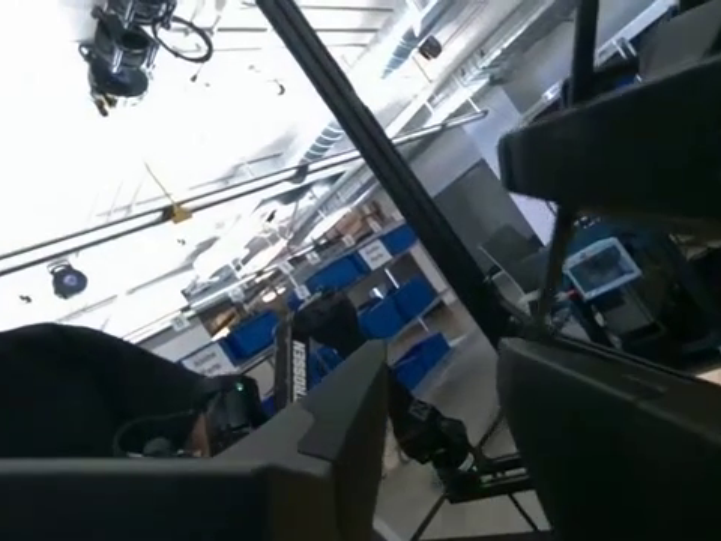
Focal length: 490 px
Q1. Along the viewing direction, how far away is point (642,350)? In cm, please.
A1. 235.7 centimeters

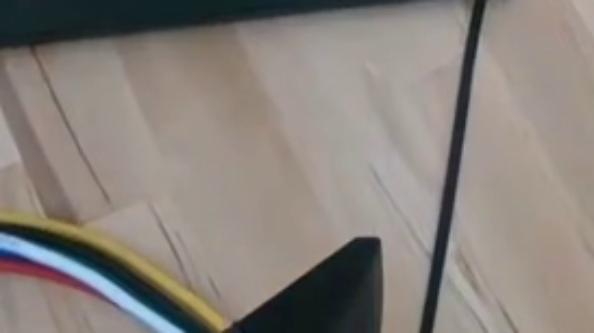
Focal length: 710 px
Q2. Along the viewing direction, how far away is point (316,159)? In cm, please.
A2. 26.9 centimeters

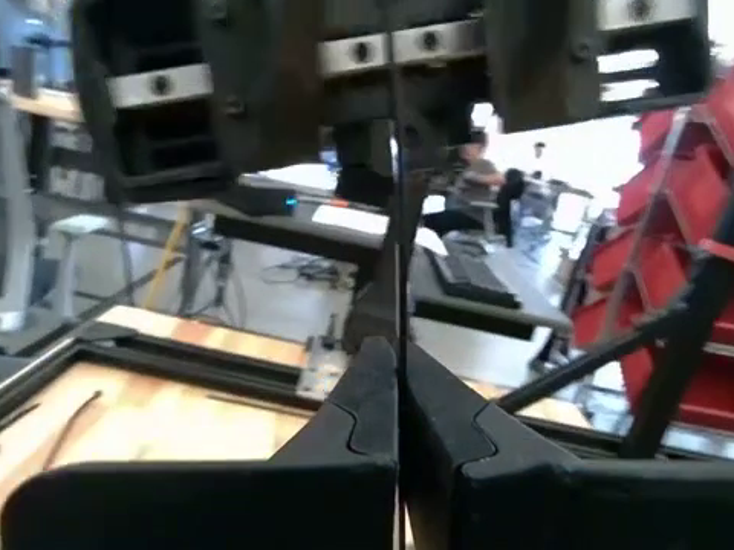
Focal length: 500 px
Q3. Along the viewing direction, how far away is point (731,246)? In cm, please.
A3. 55.9 centimeters

